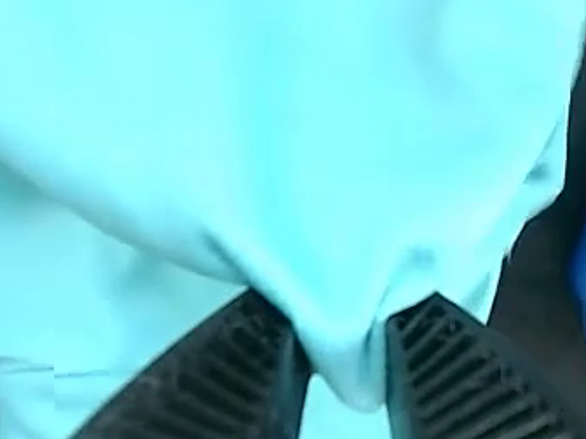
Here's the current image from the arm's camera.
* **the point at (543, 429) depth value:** 3.6in
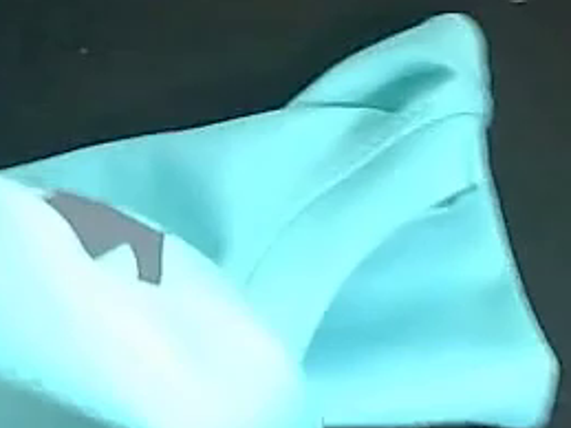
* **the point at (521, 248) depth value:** 10.7in
